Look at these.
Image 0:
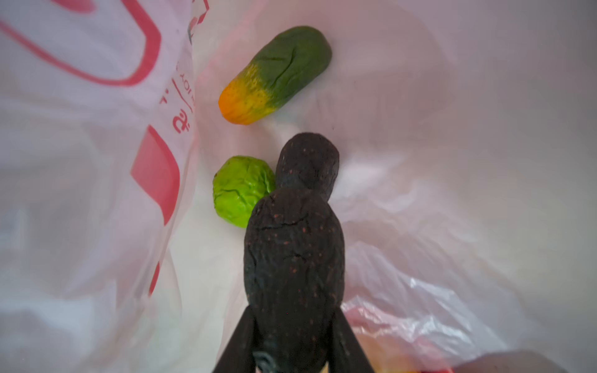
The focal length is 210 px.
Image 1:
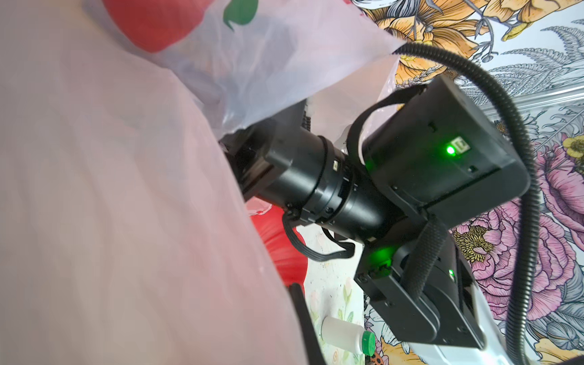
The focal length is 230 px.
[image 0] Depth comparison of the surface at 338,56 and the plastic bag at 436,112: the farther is the surface at 338,56.
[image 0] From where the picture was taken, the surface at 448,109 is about 0.15 metres away.
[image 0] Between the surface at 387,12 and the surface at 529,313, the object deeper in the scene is the surface at 387,12.
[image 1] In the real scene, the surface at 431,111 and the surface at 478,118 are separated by 0.02 metres, point to point.
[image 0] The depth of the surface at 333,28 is 0.20 metres.
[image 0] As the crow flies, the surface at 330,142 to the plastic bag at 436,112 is 0.08 metres.
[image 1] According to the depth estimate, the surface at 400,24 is 0.46 metres from the camera.
